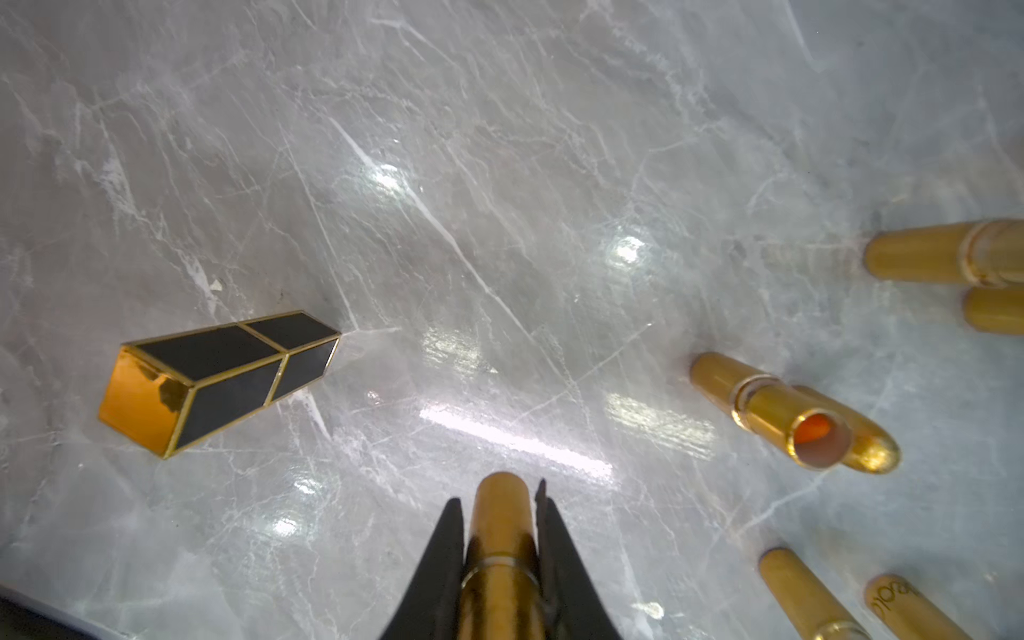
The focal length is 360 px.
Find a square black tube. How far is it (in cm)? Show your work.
Location: (222, 377)
Edge pixels: (210, 327), (228, 425)
Span in pixels = sqrt((228 - 210)**2 + (425 - 327)**2) = 100 px
Physical span ~ 3.0 cm
Depth = focal length * physical span / span in pixels = 360 * 3.0 / 100 = 10.8 cm
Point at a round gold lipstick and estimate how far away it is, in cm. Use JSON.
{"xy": [502, 516], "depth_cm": 9.2}
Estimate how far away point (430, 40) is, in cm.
15.0
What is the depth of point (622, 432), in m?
0.16
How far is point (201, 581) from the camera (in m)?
0.19
